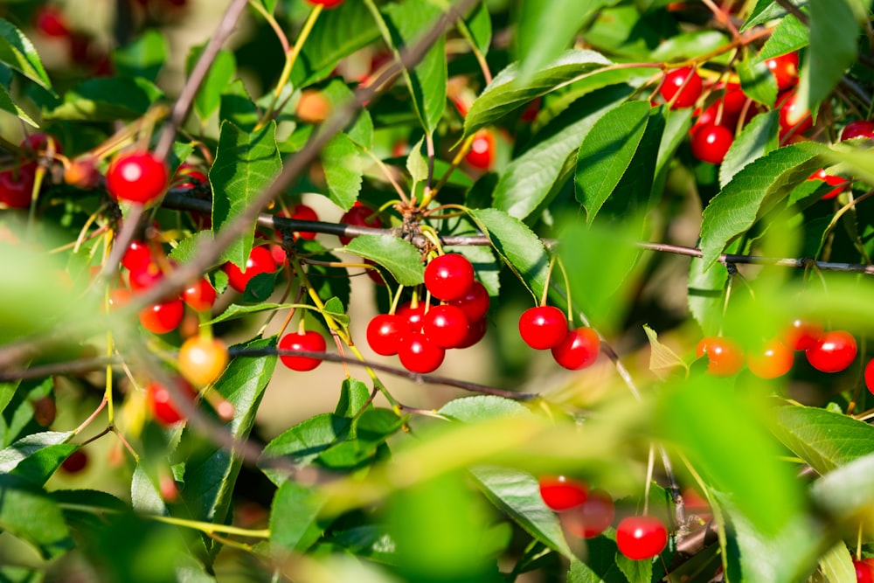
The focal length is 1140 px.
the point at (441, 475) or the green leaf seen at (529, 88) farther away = The green leaf seen at (529, 88).
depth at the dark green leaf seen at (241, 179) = 14.9 in.
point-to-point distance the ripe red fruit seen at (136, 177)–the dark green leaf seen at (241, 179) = 2.8 in.
